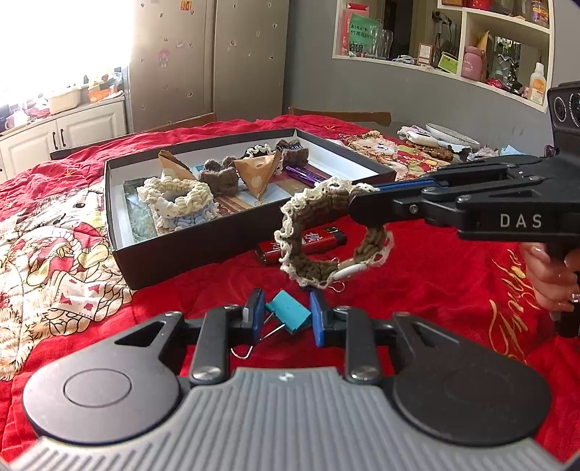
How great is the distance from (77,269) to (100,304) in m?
0.056

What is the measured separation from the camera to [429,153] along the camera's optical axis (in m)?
0.615

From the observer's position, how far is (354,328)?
87 millimetres

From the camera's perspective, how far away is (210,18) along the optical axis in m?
1.029

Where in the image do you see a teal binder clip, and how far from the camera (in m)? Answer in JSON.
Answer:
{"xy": [288, 314], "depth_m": 0.150}

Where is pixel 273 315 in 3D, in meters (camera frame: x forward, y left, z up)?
(0.160, 0.009, -0.052)

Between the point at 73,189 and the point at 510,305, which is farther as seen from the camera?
the point at 73,189

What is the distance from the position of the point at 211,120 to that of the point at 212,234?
0.553 metres

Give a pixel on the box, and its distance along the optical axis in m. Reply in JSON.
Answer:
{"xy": [254, 232], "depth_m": 0.224}

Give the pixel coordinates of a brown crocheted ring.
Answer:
(326, 235)

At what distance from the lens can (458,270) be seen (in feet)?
0.735

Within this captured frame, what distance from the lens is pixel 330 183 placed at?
0.545ft

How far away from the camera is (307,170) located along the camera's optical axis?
38.1 centimetres

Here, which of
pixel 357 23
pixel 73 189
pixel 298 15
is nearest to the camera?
pixel 73 189

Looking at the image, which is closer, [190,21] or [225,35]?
[190,21]

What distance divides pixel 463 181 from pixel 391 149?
421 mm

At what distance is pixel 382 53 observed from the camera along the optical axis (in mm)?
1093

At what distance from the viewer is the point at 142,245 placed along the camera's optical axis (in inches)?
6.59

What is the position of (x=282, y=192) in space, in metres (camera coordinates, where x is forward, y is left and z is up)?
(0.316, 0.006, 0.044)

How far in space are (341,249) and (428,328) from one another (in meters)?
0.162

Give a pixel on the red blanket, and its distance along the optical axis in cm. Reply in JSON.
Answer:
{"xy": [435, 290], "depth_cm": 19.7}
